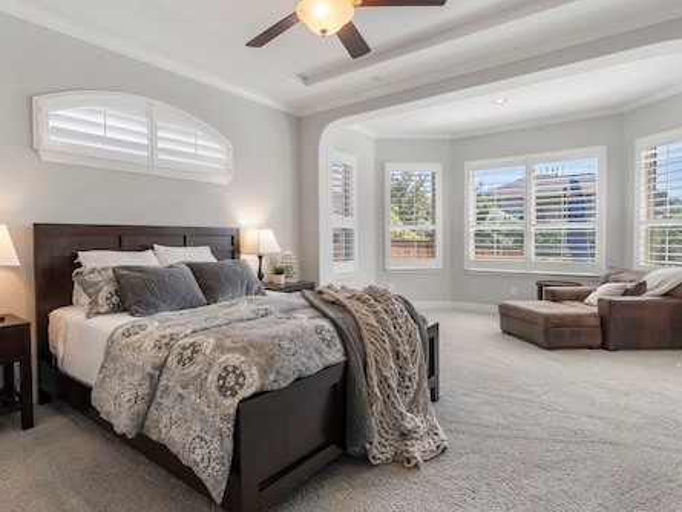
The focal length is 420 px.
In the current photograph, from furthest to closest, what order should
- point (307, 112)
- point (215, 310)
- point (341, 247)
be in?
1. point (341, 247)
2. point (307, 112)
3. point (215, 310)

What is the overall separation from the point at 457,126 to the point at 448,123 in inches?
10.3

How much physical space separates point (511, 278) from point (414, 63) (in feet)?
13.1

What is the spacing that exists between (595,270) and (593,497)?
483 centimetres

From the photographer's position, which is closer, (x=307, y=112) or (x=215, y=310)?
(x=215, y=310)

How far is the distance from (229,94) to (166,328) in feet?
10.3

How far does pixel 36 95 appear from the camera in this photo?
2.81 m

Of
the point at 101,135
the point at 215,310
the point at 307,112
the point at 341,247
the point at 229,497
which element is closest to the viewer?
the point at 229,497

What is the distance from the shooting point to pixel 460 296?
23.7ft

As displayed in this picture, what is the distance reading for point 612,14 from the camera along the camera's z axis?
11.0ft

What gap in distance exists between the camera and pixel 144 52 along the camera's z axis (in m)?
3.48

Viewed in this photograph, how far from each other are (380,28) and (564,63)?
61.4 inches

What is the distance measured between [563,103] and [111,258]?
5.66m

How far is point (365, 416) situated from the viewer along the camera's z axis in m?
2.19

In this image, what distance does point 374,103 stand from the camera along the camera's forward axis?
4.76 meters

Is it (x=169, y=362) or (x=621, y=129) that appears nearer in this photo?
(x=169, y=362)

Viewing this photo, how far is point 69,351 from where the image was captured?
8.29ft

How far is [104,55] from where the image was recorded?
127 inches

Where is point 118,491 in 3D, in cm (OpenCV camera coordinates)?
(-109, 115, 193)

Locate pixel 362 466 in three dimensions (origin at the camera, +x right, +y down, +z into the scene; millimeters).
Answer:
(100, 1130, 2280)

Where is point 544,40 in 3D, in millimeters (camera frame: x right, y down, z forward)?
(1673, -1805, 3714)

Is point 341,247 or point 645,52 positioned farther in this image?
point 341,247

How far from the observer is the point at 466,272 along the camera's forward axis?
7.15 metres
